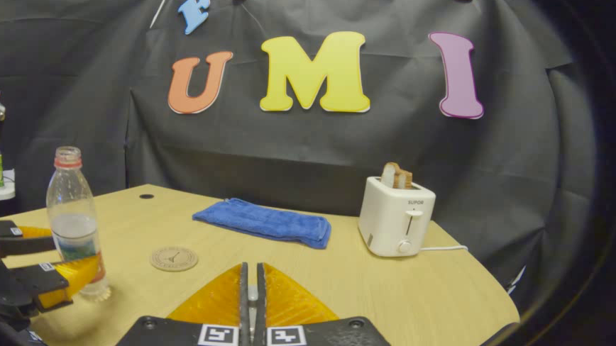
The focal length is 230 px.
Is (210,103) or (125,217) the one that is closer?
(125,217)

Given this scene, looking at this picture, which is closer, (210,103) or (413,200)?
(413,200)

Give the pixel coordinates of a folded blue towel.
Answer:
(265, 222)

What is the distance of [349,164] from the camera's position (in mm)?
651

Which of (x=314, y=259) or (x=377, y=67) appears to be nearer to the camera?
(x=314, y=259)

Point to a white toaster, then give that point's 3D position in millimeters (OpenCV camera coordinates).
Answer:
(395, 216), at (177, 96, 419)

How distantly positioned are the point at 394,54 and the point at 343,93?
0.748ft

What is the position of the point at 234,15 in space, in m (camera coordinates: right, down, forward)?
(-0.275, -0.795, 0.734)

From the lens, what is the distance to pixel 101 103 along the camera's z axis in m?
0.727

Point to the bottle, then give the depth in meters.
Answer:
(75, 237), 0.115 meters

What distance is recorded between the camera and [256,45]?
2.345 ft

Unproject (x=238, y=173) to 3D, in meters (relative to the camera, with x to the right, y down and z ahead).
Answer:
(-0.238, 0.002, 0.745)

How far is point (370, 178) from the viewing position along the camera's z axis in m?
0.588

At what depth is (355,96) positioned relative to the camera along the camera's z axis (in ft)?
2.052

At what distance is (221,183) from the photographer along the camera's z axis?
0.767 meters

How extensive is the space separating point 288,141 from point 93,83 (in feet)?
3.507

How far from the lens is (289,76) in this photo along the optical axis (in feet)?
2.241

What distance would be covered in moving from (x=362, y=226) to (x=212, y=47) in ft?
3.155

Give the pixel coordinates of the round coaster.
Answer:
(174, 258)

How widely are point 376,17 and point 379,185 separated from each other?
0.623 m

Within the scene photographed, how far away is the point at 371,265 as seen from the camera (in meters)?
0.411
